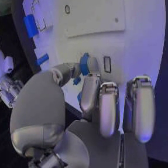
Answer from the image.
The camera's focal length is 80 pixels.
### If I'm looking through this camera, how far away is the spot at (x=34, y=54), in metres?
0.333

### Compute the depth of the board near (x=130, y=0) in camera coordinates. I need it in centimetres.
6.3

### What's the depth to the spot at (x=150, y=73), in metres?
0.092

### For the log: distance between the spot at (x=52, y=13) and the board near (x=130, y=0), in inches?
5.9

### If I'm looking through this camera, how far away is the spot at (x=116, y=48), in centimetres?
10.5

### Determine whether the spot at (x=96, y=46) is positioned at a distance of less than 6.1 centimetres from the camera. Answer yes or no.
no

